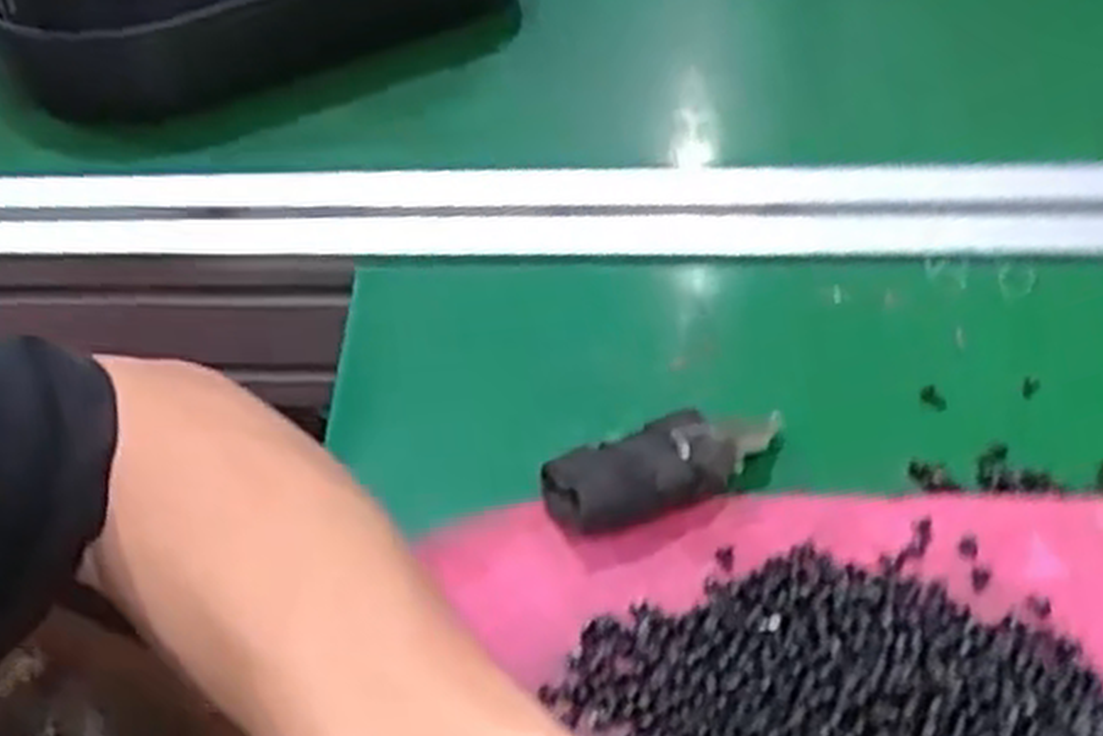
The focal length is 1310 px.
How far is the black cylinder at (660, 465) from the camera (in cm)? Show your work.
Edge pixels: (546, 509), (779, 424)
True size ~ 6.7 cm
Size in the image = sqrt((779 - 546)**2 + (509 - 424)**2) = 248 px
Distance = focal length * true size / size in the image = 1310 * 6.7 / 248 = 35.4 cm
